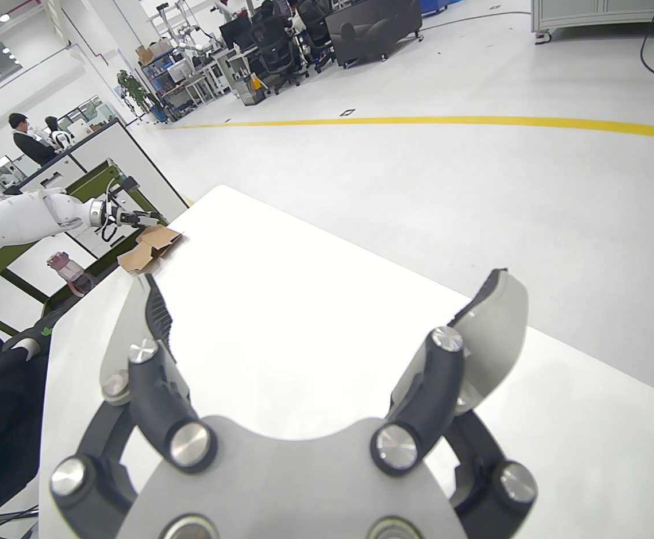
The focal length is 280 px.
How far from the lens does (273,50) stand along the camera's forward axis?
316.6 cm

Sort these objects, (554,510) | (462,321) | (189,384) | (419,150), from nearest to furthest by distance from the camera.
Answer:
(462,321) < (554,510) < (189,384) < (419,150)

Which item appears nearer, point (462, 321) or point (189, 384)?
point (462, 321)

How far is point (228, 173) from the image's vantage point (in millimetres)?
2498

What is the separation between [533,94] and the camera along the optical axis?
5.296 feet

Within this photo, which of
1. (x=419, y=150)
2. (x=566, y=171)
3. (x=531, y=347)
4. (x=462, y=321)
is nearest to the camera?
(x=462, y=321)

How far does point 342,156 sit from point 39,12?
735.7cm

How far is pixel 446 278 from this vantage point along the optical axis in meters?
1.05

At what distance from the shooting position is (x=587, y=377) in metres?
0.22

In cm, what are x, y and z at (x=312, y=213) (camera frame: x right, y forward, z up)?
(-9.3, 163.7, 34.6)

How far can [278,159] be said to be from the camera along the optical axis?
2313mm

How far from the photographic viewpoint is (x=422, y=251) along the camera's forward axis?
1.17m

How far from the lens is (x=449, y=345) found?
3.10 inches

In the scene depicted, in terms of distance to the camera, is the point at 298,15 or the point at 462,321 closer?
the point at 462,321

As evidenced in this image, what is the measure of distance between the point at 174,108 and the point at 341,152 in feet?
15.27

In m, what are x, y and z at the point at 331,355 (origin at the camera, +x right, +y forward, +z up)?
(0.003, 0.325, -0.098)

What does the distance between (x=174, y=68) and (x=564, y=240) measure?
19.993 feet

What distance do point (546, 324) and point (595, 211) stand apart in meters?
0.53

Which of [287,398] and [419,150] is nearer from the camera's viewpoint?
[287,398]

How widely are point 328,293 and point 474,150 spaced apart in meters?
1.51

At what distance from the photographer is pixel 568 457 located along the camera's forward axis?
199mm

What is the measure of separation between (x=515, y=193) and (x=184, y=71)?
18.968 ft

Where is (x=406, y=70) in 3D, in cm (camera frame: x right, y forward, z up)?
(80.4, 261.6, 201.3)
